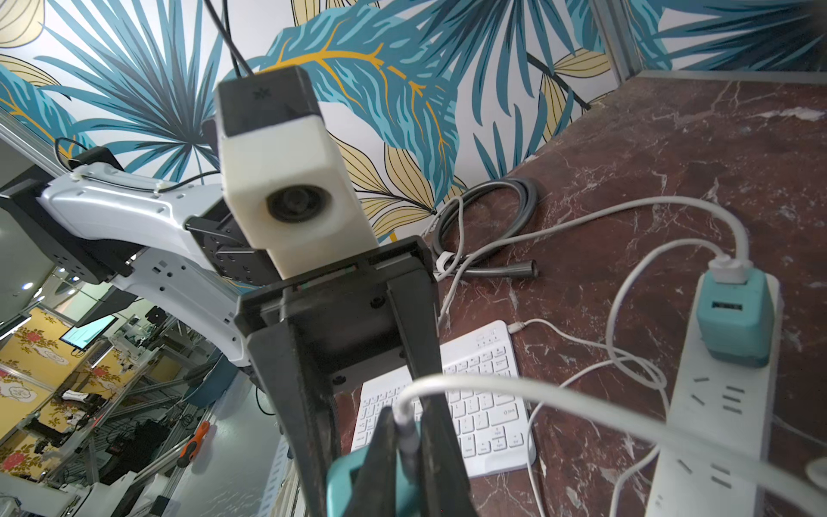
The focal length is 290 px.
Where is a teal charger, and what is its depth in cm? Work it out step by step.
Pixel: (736, 311)
Edge pixels: (729, 362), (740, 284)
Size in pixels = √((740 − 729)² + (362 − 284)²) = 79 px
True size ≈ 5.0 cm
Distance from the camera = focal length × true size / size in pixels = 290 × 5.0 / 79 = 18.4 cm
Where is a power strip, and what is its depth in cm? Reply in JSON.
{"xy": [722, 397], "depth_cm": 18.5}
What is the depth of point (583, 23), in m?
0.544
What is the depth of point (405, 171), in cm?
66.5
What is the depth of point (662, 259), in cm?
28.7
